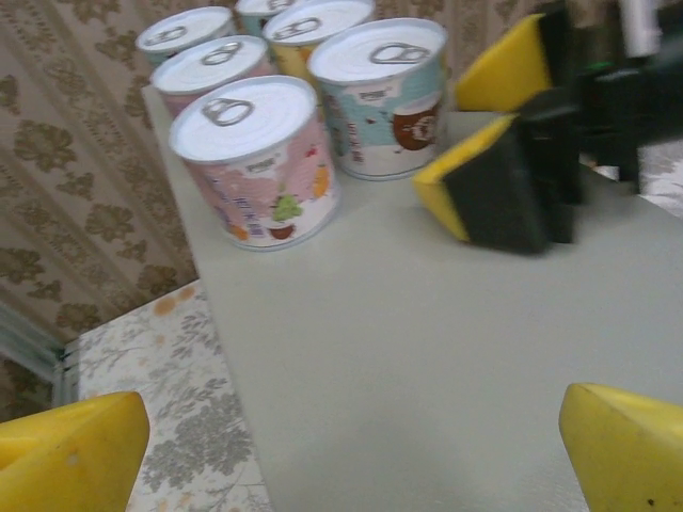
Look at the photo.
What's farther from the viewpoint: pixel [475, 113] or the pink can at [256, 160]?
Answer:
pixel [475, 113]
How much distance lies between pixel [82, 441] and pixel [488, 282], point to point? Use centimetres. Roughly is fine.
Answer:
16cm
Determine whether pixel [421, 155] is positioned at a distance of less than 42cm from the camera. Yes or no?
Answer:
yes
What's the distance from my viewpoint to pixel [82, 441]? Use centimetres. Roughly is fine.
Answer:
7cm
Tell me which of pixel [116, 222] and pixel [488, 282] is more distant from the lens.
Answer:
pixel [116, 222]
Which would the camera see as farther away: pixel [212, 256] or pixel [391, 365]?
Answer:
pixel [212, 256]
Q: distance between pixel [212, 256] and the pink can at [256, 160]? Use centimetres. Roughly is fine.
Answer:
7cm
How far is it from pixel [421, 155] over to pixel [391, 365]? Use centimetres. Roughly is fine.
Answer:
13cm
